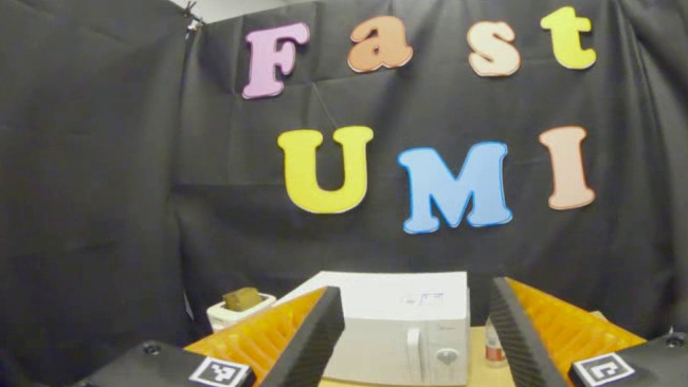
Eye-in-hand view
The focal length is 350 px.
Q: Tell me the distance from the viewpoint to the spot at x=308, y=251. A rough figure will do.
A: roughly 127 centimetres
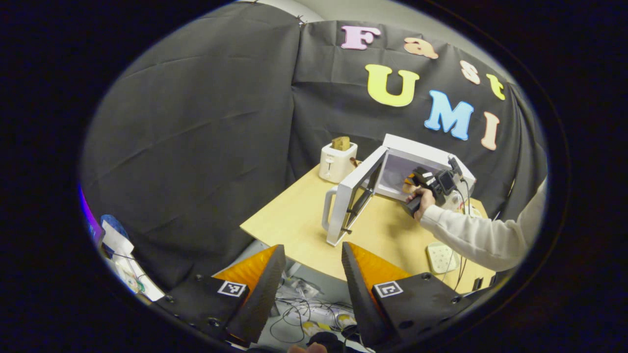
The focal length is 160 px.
Q: Tell me the distance from the viewpoint to the spot at x=335, y=96. A rough figure will do.
A: roughly 94 centimetres
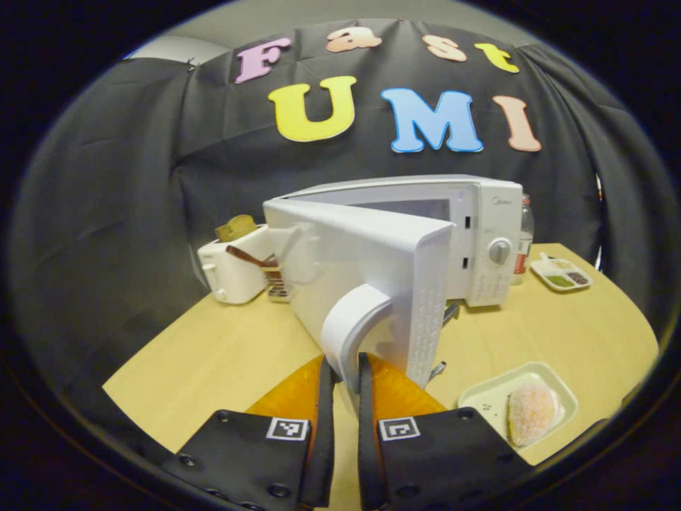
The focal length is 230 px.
Q: Tell me the distance from the viewpoint to the white toaster at x=233, y=269. A rough figure will do.
A: roughly 52 centimetres
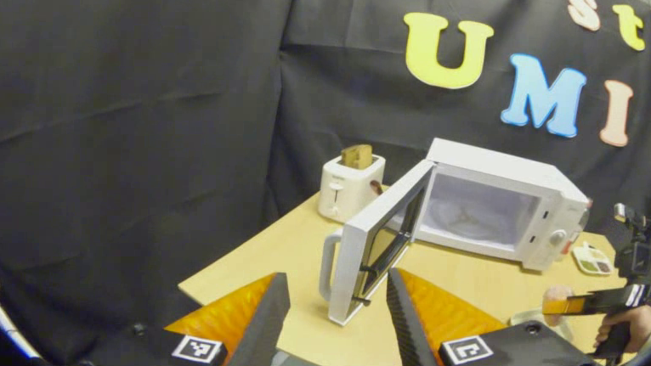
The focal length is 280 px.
Q: Tell me the distance from the viewpoint to the microwave at x=504, y=209. A rough figure will do.
A: roughly 74 centimetres
